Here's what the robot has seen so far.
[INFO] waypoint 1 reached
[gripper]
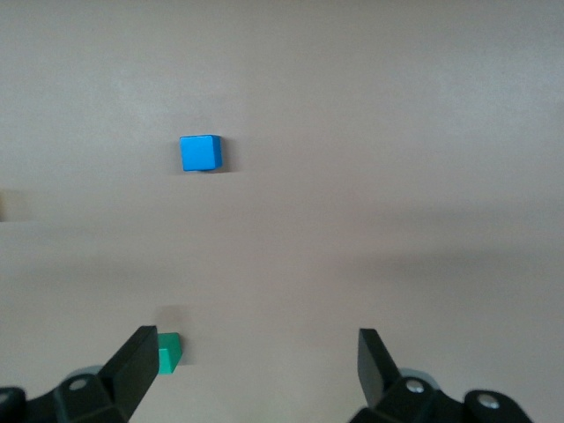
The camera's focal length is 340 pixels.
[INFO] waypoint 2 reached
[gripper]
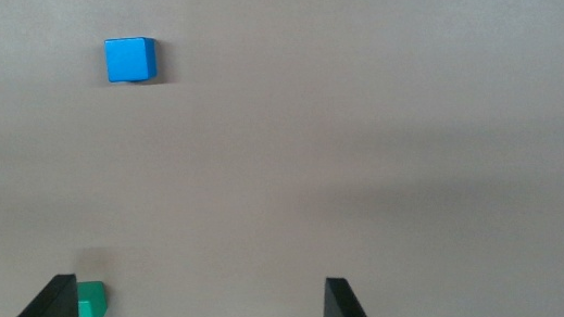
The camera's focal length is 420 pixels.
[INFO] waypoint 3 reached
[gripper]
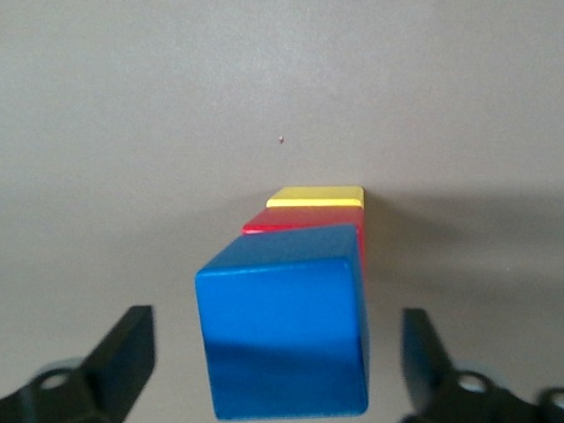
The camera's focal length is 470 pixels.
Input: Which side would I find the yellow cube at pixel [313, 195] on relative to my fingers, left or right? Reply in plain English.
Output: Right!
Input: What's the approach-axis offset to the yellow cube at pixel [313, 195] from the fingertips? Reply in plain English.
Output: The yellow cube at pixel [313, 195] is 0.089 metres ahead.
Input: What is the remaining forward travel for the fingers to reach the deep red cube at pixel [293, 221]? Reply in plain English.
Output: Roughly 0.033 metres.
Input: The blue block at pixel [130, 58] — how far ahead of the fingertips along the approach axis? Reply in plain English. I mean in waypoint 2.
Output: The blue block at pixel [130, 58] is 0.341 metres ahead.
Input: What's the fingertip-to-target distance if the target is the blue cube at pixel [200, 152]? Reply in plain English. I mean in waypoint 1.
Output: Roughly 0.374 metres.
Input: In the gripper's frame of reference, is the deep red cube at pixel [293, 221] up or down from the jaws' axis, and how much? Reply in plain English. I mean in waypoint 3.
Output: A correction of 0.029 metres up.
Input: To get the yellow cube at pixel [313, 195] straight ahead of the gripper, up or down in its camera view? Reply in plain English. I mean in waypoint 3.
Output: Looks like up.
